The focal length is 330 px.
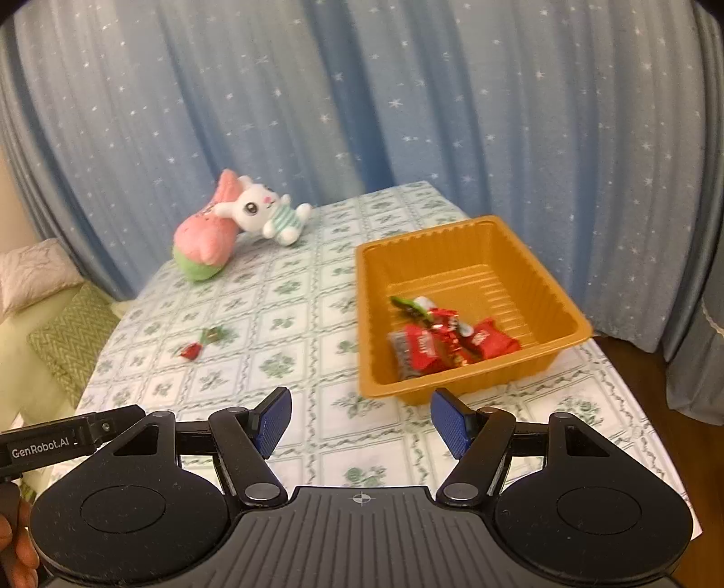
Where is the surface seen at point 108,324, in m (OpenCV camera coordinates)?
(-1.044, 0.048, 1.118)

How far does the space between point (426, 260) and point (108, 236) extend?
1370mm

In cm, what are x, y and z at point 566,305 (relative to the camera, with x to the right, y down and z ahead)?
(19.2, -0.7, 27.6)

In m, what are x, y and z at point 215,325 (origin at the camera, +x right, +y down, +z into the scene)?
(-0.238, 0.020, 0.521)

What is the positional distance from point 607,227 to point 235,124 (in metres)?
1.178

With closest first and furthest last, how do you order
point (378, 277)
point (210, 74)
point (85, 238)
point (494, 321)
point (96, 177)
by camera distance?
point (494, 321) < point (378, 277) < point (210, 74) < point (96, 177) < point (85, 238)

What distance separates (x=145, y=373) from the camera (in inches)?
18.77

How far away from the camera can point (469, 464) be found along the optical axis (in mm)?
66

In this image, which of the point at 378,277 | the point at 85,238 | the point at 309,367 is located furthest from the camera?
the point at 85,238

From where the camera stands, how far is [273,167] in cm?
87.7

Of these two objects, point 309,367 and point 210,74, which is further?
point 210,74

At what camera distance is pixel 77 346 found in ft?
3.190

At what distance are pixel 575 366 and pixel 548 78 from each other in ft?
2.319

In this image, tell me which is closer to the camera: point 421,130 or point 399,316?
point 399,316

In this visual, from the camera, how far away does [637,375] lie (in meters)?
0.955

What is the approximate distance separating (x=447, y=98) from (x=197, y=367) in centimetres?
82.1

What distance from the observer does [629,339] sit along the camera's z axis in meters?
1.039

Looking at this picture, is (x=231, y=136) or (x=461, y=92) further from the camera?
(x=231, y=136)

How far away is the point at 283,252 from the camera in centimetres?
67.7

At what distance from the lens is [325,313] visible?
0.476 meters

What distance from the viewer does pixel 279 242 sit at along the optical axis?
0.684m

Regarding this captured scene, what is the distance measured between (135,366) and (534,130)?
3.347ft

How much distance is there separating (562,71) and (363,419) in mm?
852
